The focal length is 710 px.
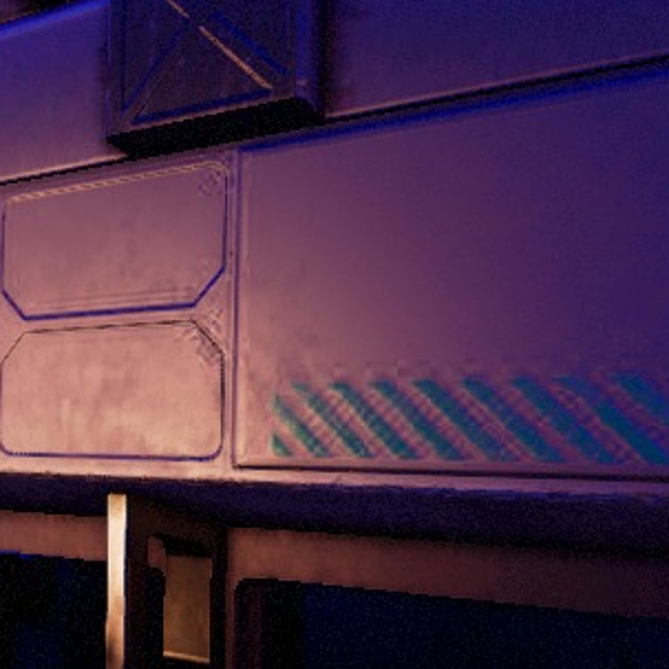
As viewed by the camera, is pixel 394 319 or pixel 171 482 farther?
pixel 171 482

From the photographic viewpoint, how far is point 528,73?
124cm

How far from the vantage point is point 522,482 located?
115 centimetres

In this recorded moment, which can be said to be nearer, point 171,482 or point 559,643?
point 171,482

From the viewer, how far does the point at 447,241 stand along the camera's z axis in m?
1.25

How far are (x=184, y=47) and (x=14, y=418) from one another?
839 mm

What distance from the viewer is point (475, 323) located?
1214 mm

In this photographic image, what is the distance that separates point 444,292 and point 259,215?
388 mm

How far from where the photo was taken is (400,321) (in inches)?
49.4

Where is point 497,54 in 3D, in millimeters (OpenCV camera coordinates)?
(252, -437, 1261)

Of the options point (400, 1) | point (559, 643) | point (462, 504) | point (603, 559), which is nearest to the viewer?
point (462, 504)

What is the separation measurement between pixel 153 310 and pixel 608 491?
896 millimetres

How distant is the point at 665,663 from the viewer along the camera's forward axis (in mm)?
1655

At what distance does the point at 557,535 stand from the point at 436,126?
2.68ft

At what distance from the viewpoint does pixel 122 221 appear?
1.48m

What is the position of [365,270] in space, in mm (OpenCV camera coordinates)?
(46, -103, 1291)

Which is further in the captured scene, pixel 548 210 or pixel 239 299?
pixel 239 299

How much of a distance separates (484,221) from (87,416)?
2.84 ft

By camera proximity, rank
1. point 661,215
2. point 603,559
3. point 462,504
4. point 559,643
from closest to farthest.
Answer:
point 661,215, point 462,504, point 603,559, point 559,643

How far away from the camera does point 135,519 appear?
1.56m

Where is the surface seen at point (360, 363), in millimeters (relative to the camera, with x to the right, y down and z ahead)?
(40, 59, 1267)

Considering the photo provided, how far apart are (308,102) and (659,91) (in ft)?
1.76

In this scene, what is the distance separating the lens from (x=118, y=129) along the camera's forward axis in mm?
1374
